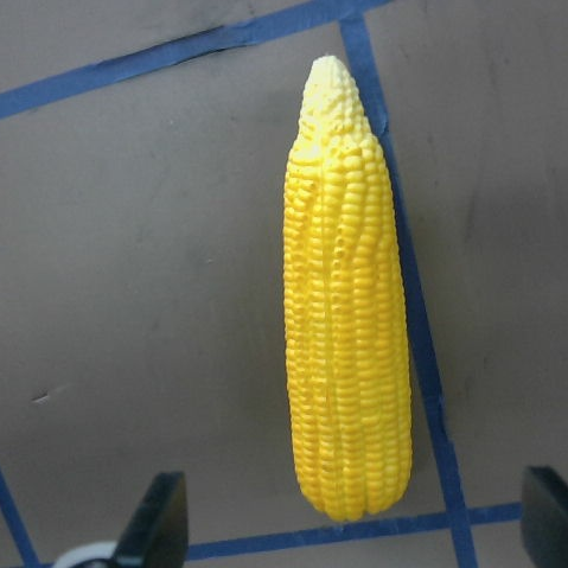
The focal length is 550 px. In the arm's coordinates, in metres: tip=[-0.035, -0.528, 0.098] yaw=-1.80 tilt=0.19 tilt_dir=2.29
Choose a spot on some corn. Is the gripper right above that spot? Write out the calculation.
Corn: at (346, 351)
Spot straight below the gripper: (354, 399)
Error right in the image ≈ -0.004 m
Error up in the image ≈ 0.020 m
Image right, in the arm's axes = (cos(yaw), sin(yaw)) = (cos(-1.80), sin(-1.80)) = (-0.227, -0.974)
Image up, in the arm's axes = (-sin(yaw), cos(yaw)) = (0.974, -0.227)
Move = error right × image right + error up × image up = -0.004 × (-0.227, -0.974) + 0.020 × (0.974, -0.227) = (0.020, -0.001) m
Target = tip + move = (-0.035, -0.528) + (0.020, -0.001) = (-0.015, -0.529) m
Length of the move = √(0.020² + (-0.001)²) = 0.02002 m
Lined up (within 0.02 m)? 0.02002 ≥ 0.02, so no
